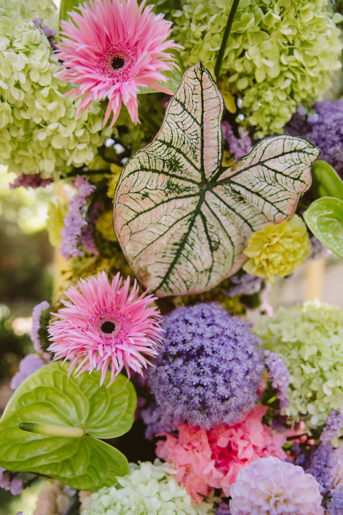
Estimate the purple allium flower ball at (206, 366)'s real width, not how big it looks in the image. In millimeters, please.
100 millimeters
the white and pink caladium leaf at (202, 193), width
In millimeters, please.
169 millimeters
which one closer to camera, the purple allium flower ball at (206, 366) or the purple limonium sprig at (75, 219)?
the purple allium flower ball
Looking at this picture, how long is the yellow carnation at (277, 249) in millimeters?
66 millimeters
